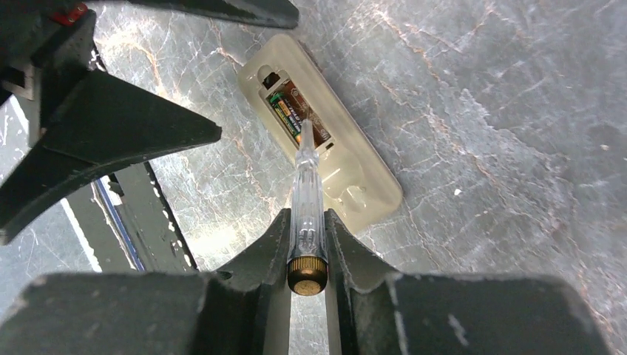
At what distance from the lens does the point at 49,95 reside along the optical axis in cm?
14.1

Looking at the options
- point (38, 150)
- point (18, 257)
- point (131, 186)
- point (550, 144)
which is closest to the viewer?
point (38, 150)

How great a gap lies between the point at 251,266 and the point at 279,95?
0.140 meters

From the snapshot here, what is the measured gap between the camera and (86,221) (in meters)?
0.317

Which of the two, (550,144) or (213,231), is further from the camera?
(213,231)

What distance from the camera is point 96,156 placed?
15.4 centimetres

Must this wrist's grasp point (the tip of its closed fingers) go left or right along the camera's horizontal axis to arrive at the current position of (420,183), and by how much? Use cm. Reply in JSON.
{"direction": "right", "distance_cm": 7.1}

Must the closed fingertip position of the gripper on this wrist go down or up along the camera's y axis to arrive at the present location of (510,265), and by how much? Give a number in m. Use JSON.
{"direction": "down", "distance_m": 0.037}

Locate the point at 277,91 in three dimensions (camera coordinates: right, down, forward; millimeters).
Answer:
(-21, -55, 200)

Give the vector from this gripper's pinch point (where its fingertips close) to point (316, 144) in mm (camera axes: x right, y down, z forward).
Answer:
(5, -38, 52)

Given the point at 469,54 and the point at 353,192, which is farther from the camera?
the point at 353,192

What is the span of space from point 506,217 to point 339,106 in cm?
12.2

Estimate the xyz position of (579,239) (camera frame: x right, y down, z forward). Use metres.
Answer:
(0.153, 0.035, 0.181)

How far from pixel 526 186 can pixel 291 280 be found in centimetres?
15.8

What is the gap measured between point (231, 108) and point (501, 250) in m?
0.206

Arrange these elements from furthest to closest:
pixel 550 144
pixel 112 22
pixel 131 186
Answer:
pixel 131 186 → pixel 112 22 → pixel 550 144

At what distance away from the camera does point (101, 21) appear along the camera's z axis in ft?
0.850

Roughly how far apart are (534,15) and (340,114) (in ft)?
0.372

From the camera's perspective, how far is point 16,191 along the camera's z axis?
0.132m

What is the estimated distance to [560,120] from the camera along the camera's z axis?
171mm

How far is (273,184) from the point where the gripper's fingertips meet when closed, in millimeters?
95

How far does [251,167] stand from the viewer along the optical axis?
0.797 feet

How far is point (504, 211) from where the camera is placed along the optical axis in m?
0.190

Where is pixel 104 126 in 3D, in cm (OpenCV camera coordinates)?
(-10.7, -2.7, 16.4)

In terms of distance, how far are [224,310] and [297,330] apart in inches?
9.72

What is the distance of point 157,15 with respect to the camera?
24.1 centimetres
